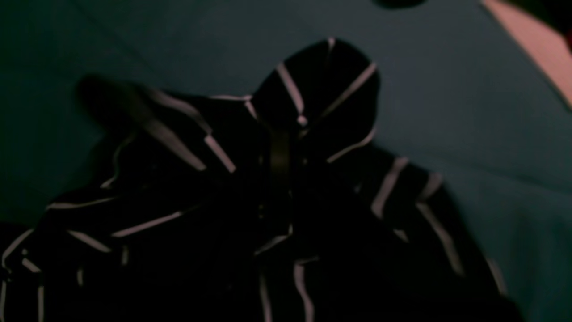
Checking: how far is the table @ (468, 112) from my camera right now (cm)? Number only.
19.7

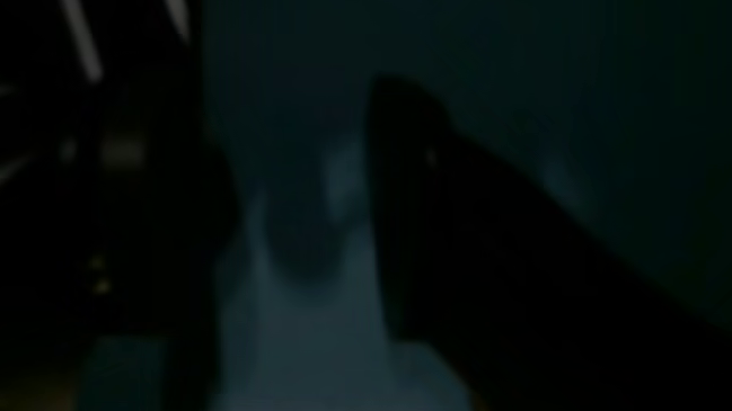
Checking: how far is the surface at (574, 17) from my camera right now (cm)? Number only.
12.6

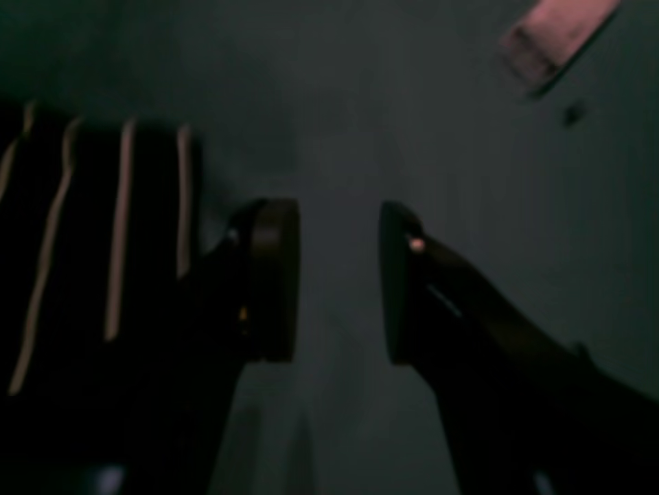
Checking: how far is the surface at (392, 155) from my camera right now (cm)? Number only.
25.8

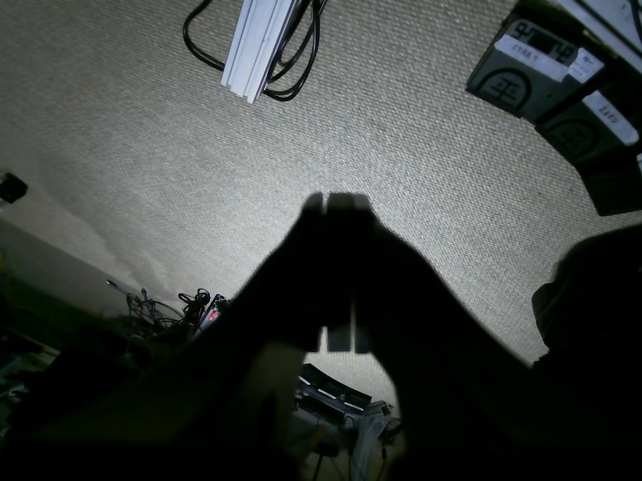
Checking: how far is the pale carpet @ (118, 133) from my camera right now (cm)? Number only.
89.8

